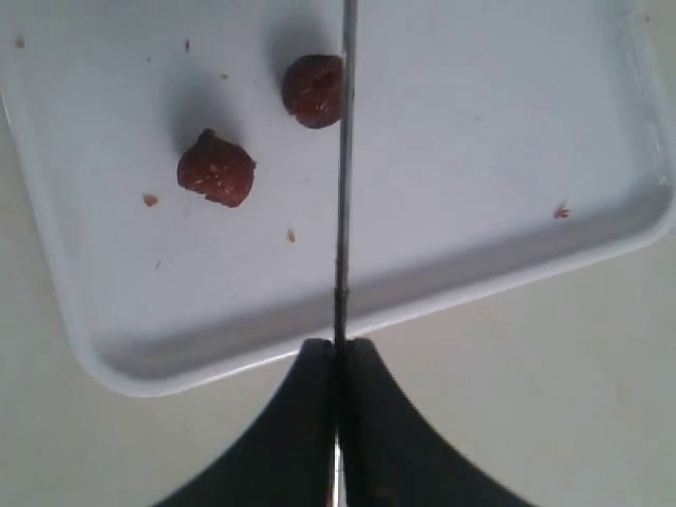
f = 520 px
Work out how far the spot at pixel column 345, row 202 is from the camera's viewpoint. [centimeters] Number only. 21.4
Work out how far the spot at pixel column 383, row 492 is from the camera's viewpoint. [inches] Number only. 2.5
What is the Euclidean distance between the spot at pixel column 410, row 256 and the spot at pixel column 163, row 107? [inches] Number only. 4.6
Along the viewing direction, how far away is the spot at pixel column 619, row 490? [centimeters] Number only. 22.5
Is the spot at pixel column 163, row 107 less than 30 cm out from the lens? yes
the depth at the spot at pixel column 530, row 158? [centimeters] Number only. 22.5
